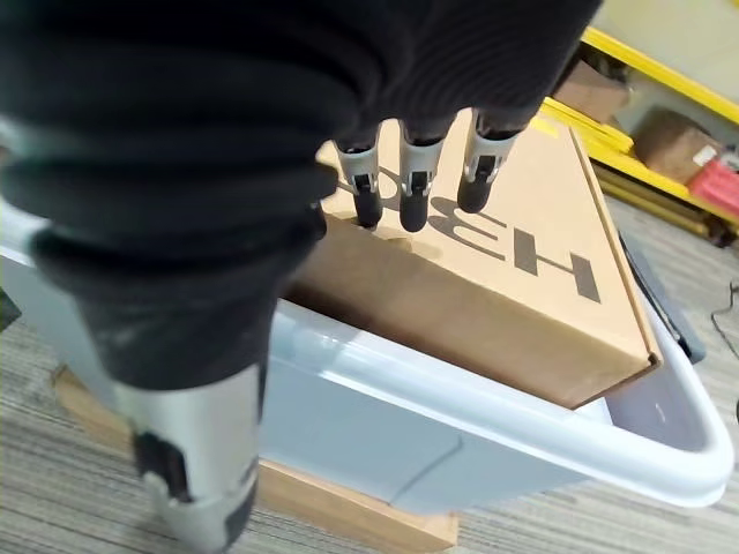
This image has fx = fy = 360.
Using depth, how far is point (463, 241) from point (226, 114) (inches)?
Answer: 6.5
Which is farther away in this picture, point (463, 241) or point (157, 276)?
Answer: point (463, 241)
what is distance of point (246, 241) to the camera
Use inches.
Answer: 3.0
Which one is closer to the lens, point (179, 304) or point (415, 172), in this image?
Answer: point (179, 304)
